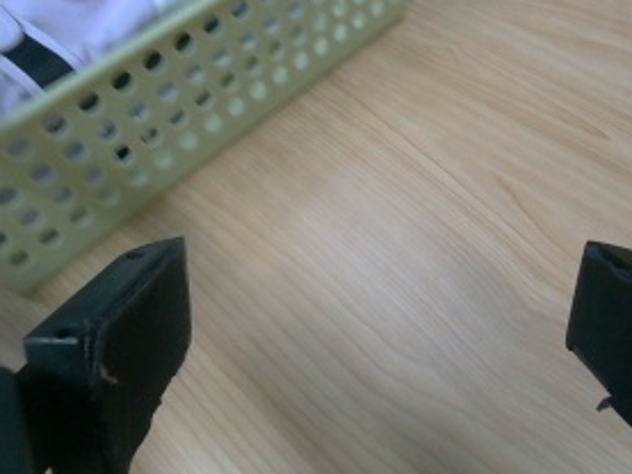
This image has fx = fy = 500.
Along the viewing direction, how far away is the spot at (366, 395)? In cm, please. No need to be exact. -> 19
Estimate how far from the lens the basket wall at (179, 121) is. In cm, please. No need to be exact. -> 23
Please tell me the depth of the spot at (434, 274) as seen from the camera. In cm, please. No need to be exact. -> 21
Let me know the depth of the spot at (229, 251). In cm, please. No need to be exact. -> 23
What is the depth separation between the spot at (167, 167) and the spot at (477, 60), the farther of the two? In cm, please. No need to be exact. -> 4
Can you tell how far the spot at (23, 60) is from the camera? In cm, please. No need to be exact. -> 21
